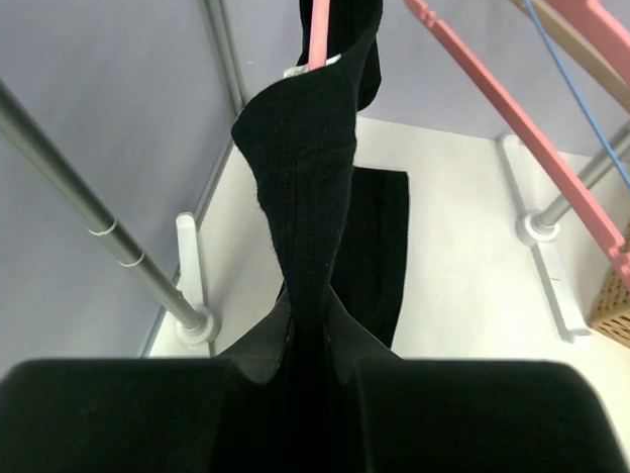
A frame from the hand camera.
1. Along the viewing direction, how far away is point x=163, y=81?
523 millimetres
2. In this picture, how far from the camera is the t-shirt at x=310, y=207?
108 millimetres
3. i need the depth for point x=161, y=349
564 millimetres
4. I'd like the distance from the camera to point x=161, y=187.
579 millimetres
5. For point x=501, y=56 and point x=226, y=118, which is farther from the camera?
point x=226, y=118
